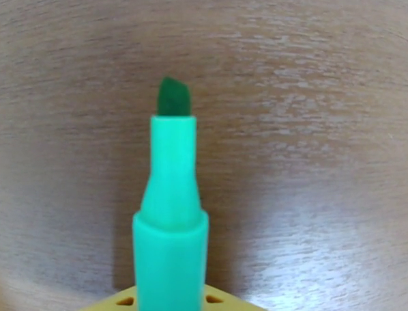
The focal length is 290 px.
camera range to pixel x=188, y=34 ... 8.6 centimeters
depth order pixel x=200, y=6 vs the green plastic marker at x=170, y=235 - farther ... pixel x=200, y=6
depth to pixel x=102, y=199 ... 9.2 centimeters
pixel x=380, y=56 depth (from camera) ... 8.8 centimeters
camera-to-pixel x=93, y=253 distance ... 9.5 centimeters
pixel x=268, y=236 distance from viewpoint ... 9.5 centimeters
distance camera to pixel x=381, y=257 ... 9.9 centimeters
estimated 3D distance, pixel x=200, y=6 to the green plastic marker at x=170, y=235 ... 7.2 centimeters
